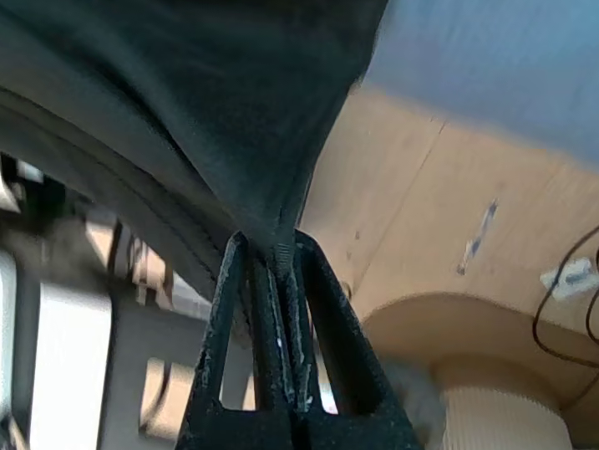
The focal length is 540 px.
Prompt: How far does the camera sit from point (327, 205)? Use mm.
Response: 1031 millimeters.

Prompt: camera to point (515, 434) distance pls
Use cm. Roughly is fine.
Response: 103 centimeters.

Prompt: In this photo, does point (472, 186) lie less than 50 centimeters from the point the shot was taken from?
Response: No.

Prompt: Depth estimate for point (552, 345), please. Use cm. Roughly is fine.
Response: 111 centimeters.

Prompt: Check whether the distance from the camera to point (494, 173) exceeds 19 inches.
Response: Yes.

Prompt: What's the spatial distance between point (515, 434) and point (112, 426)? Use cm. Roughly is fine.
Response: 85 centimeters.

